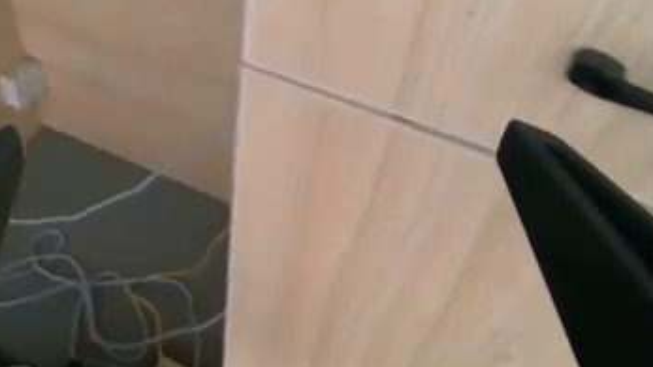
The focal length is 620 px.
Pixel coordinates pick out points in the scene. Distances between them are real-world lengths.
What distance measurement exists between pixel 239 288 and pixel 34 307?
26.69 inches

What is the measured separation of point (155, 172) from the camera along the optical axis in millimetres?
1281

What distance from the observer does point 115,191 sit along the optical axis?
48.43 inches

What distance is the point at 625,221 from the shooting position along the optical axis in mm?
105

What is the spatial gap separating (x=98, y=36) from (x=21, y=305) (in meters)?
0.52

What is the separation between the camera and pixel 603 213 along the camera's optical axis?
10.8 centimetres

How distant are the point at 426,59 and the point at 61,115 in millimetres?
1159

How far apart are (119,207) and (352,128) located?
0.93m

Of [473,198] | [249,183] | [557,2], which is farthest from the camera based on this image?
[249,183]

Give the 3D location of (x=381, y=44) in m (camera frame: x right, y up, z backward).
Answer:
(0.027, 0.072, -0.331)

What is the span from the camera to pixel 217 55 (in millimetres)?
997

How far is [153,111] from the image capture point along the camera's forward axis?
3.822ft

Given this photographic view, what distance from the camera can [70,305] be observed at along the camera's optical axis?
1.09 m

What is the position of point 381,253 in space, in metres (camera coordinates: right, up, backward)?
(0.038, -0.052, -0.477)

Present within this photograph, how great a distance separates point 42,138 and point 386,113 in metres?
1.14

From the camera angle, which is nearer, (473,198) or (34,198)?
(473,198)

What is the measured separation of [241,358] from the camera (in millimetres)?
711

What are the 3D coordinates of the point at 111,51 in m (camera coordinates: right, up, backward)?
(-0.390, 0.241, -1.086)

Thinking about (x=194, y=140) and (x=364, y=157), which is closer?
(x=364, y=157)

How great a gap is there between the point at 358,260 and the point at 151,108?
30.80 inches

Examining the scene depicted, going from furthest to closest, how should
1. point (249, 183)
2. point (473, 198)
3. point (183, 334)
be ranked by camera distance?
1. point (183, 334)
2. point (249, 183)
3. point (473, 198)

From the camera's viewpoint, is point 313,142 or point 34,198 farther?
point 34,198

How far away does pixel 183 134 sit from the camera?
3.868 ft
